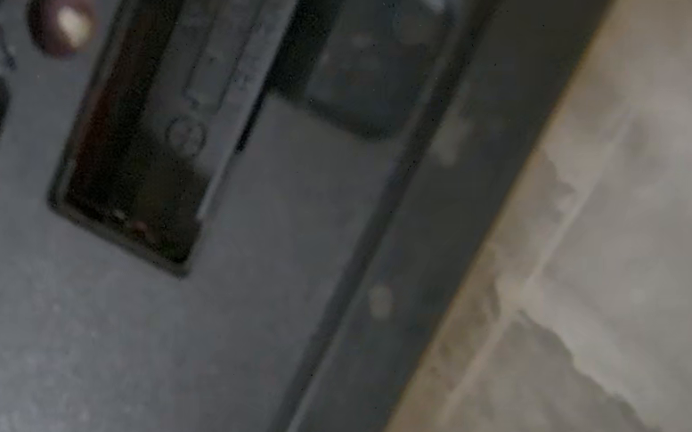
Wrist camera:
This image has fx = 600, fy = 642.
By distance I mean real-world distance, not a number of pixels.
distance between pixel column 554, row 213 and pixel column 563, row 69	4.5 centimeters.
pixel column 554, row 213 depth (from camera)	10.3 centimeters.
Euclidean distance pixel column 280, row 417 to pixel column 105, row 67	4.0 centimeters.
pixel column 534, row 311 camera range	10.3 centimeters.
